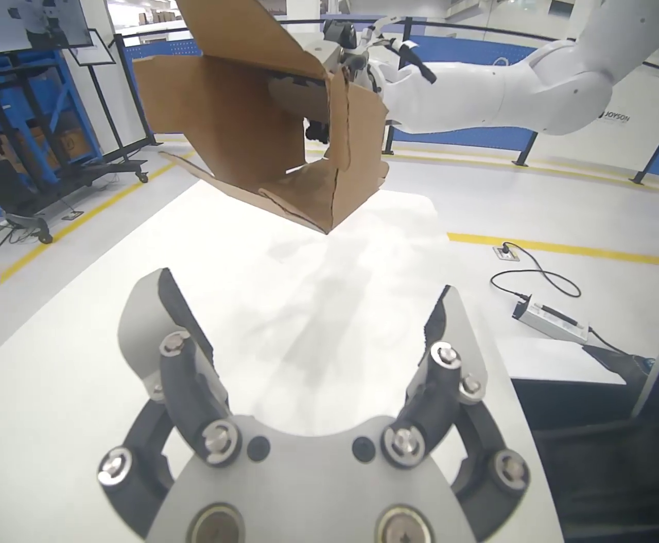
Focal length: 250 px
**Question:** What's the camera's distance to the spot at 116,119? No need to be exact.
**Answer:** approx. 253 cm

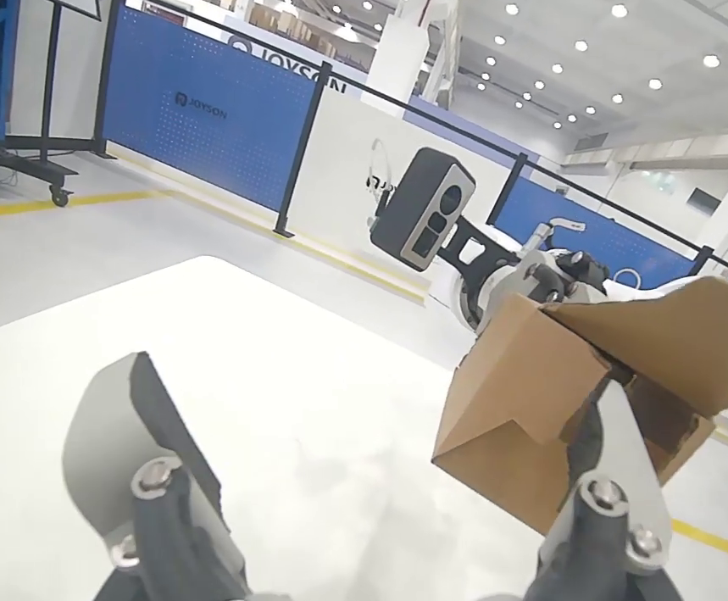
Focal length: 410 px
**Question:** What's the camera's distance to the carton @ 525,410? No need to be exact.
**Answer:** approx. 15 cm

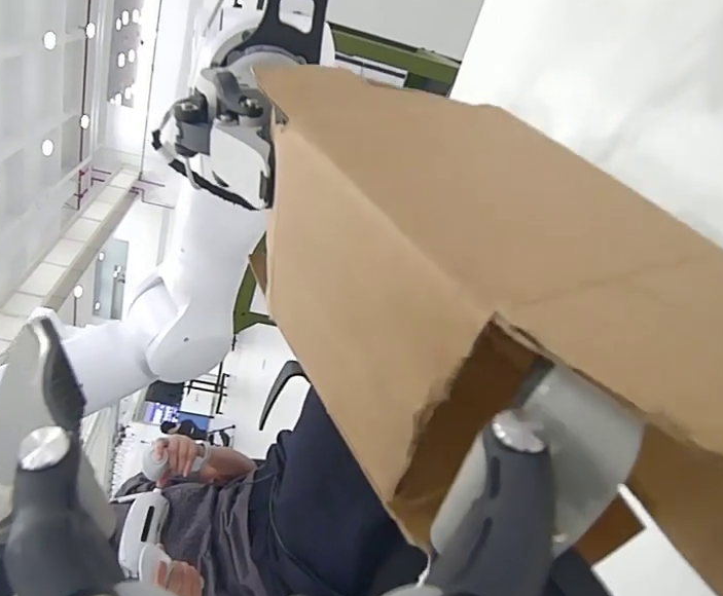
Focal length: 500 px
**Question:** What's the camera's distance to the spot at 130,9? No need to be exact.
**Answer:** approx. 626 cm

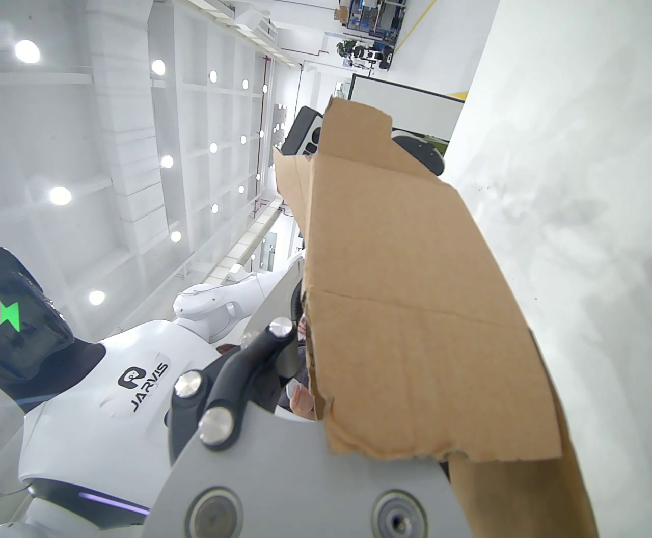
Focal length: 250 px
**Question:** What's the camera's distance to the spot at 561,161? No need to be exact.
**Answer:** approx. 24 cm

